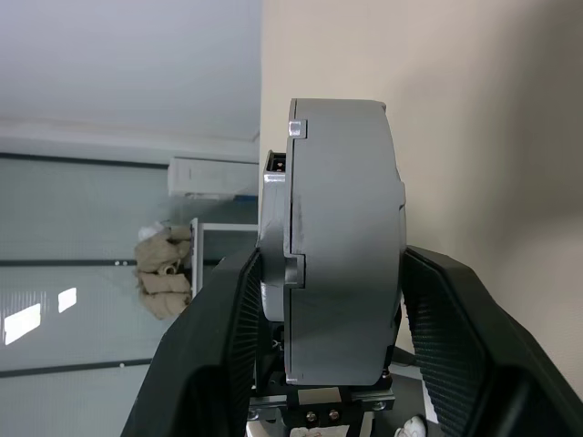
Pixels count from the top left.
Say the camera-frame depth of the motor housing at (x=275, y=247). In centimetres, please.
9.4 cm
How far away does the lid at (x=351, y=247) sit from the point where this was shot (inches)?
3.4 in
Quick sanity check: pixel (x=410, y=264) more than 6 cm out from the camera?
yes
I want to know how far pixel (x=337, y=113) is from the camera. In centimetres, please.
10.5 cm
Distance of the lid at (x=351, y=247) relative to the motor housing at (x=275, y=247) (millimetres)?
20 mm
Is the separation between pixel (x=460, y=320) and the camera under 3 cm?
no
